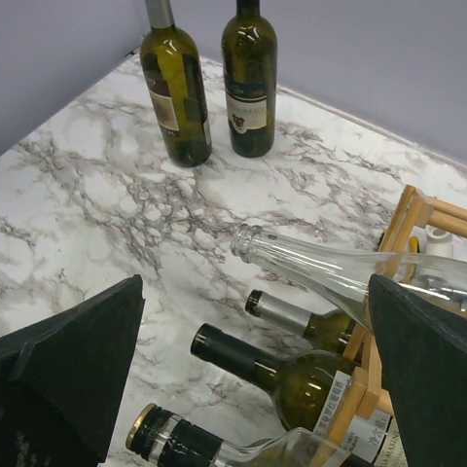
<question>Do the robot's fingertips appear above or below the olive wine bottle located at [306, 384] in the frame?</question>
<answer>above</answer>
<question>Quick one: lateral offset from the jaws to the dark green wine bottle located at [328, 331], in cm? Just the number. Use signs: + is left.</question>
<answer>-6.4</answer>
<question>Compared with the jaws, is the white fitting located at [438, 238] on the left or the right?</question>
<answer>right</answer>
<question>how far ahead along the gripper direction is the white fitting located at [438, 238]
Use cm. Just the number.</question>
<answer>24.5</answer>
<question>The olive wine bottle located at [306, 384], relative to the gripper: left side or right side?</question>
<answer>right</answer>
